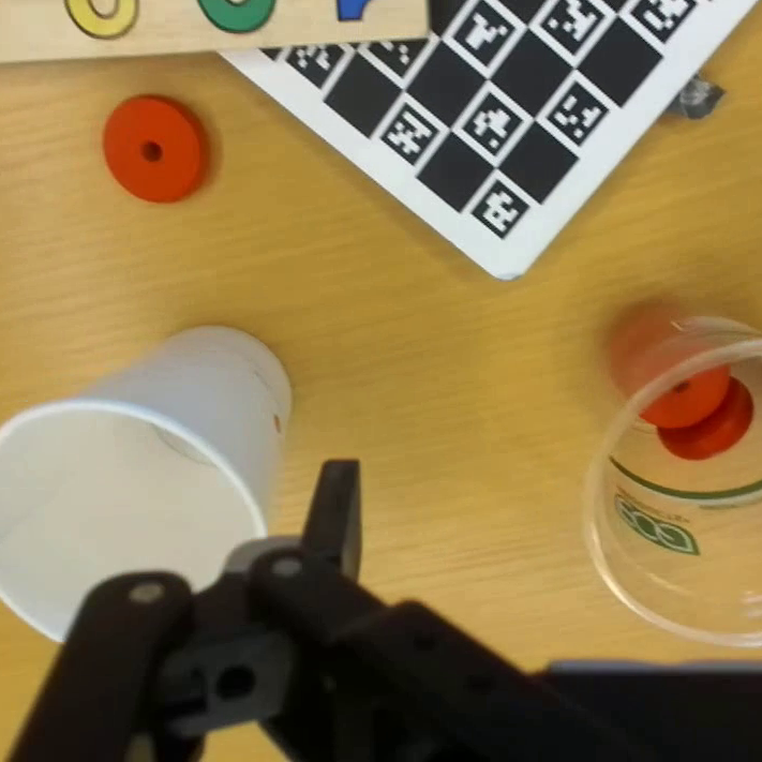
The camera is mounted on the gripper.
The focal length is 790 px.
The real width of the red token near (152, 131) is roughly 3.7 centimeters.
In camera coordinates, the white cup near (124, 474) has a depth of 29.0 centimeters.
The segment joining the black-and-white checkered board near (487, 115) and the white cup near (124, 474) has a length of 18.2 centimeters.
